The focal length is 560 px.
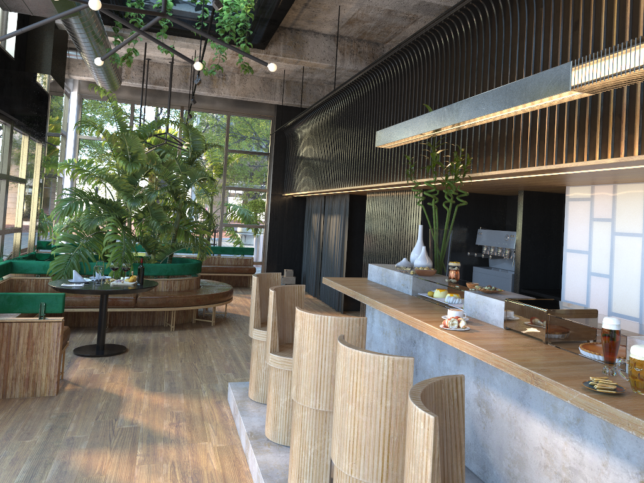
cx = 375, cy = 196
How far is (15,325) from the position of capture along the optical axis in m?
4.58

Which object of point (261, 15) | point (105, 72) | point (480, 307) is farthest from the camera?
point (105, 72)

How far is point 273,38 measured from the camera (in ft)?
27.5

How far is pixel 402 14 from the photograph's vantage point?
25.2 feet

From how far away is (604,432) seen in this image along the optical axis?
2.40 meters

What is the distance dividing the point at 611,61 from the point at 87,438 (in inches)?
159

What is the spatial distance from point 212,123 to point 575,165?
9966mm

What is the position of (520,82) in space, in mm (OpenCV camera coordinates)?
(820, -646, 3158)

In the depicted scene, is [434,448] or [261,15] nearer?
[434,448]

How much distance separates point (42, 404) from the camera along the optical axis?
4464 millimetres

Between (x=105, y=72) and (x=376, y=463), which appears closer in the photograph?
(x=376, y=463)

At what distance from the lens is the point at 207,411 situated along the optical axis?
450 cm

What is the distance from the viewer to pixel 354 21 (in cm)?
802

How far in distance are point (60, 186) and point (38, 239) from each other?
155 inches

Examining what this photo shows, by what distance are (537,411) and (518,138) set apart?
2.09 metres

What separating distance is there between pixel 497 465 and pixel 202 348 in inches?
171

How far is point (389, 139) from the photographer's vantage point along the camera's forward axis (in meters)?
4.99

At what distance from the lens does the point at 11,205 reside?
23.5 ft

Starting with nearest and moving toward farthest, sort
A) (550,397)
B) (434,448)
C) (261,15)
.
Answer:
(434,448) < (550,397) < (261,15)

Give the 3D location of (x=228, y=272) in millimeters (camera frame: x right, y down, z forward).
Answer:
(-3033, 1555, 11555)

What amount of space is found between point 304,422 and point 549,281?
399 cm

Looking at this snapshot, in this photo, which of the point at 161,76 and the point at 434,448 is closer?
the point at 434,448

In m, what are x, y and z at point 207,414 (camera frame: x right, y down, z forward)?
(-1.33, 1.73, 4.45)
